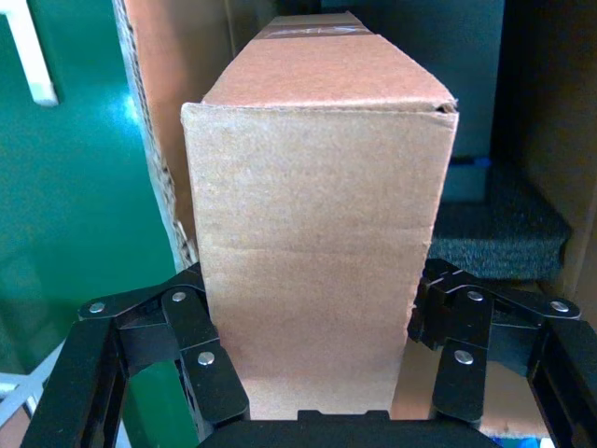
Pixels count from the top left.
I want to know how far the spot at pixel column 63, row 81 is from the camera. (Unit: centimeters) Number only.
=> 102.0
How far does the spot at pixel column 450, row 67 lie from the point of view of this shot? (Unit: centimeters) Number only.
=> 46.9
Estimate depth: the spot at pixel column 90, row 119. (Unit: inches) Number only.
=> 41.8
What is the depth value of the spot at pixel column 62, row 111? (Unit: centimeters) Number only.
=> 106.3
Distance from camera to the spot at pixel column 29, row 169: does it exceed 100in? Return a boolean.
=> false
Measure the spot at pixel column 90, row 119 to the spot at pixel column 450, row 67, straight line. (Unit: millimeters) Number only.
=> 942
